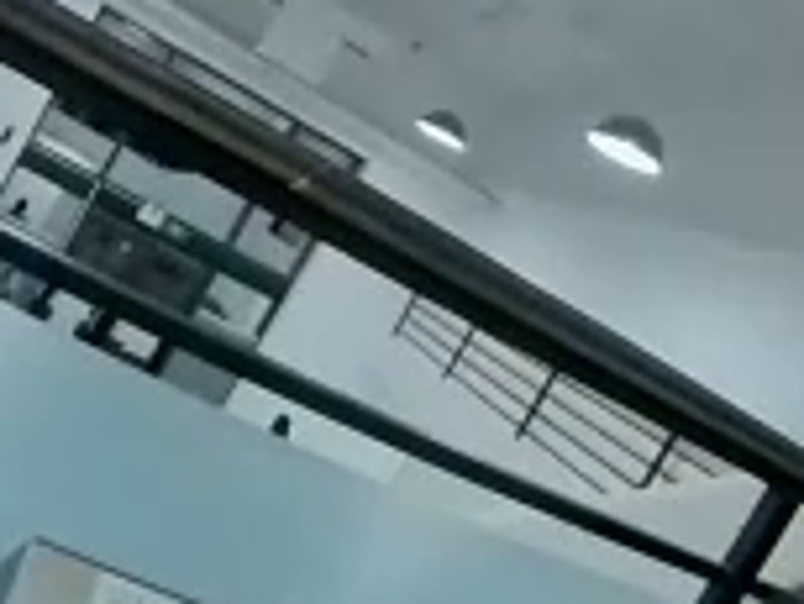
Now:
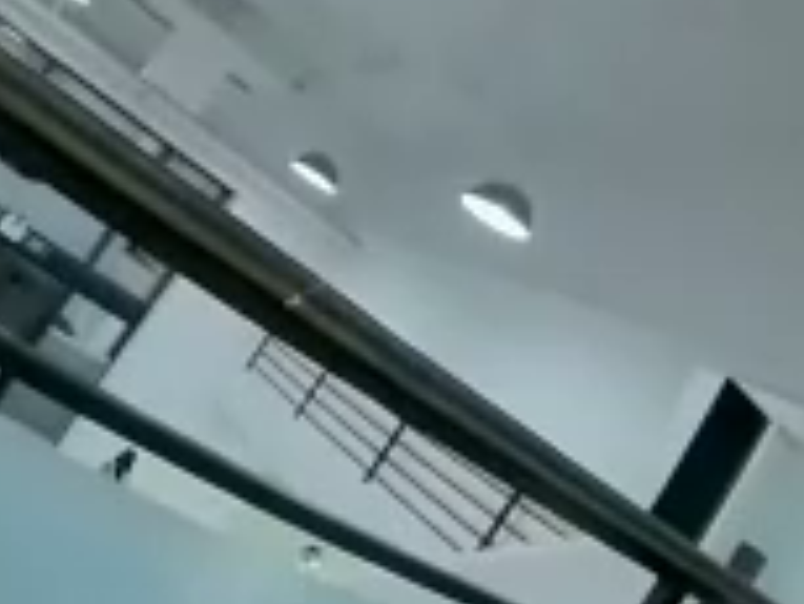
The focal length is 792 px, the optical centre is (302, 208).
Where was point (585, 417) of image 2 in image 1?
[740, 354]
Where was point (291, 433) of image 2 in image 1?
[442, 392]
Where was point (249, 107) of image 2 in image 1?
[368, 72]
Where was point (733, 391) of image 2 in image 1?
out of view
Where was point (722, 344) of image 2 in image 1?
out of view
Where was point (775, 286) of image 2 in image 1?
out of view
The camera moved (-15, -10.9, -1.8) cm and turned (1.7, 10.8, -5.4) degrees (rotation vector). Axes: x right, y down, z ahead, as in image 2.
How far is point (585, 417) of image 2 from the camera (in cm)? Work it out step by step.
Same point in image 1: (740, 354)
Lens distortion: too large to triangulate
Depth ≈ 546.6 cm
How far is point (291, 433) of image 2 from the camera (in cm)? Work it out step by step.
Same point in image 1: (442, 392)
Lens distortion: small
Without the rotation = (442, 392) rotated by (-1.7, -10.8, 5.4) degrees = (273, 420)
Disparity in x = 273 - 291 = -18 px
Pixels from centre = 273 - 302 = -29 px
Depth = (focal length · move right - pixels from centre · move ahead) / disparity = (792 · (-15) - (-29) · (-1.8)) / (-18) = (-11880 - 52.2) / (-18) = -11932.2 / (-18) = 662.9 cm
